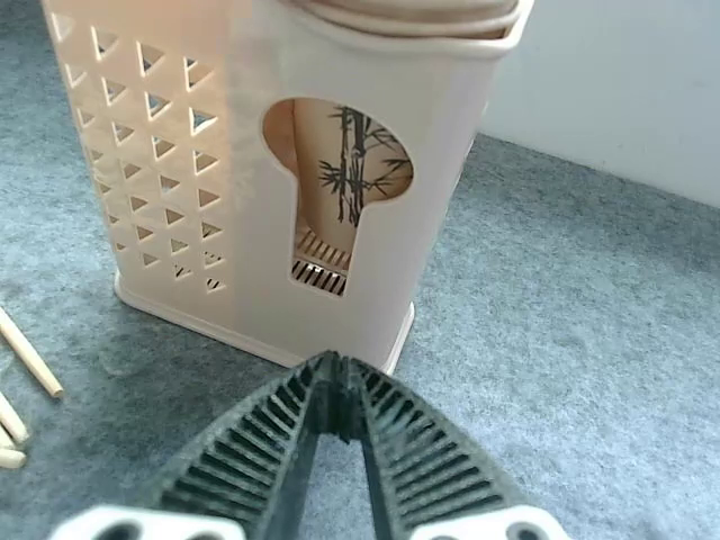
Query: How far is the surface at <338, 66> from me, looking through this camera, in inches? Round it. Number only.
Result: 5
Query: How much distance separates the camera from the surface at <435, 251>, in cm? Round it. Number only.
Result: 31
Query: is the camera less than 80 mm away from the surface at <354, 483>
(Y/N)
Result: N
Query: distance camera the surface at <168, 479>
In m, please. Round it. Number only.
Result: 0.08
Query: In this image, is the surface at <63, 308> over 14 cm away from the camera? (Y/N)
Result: Y
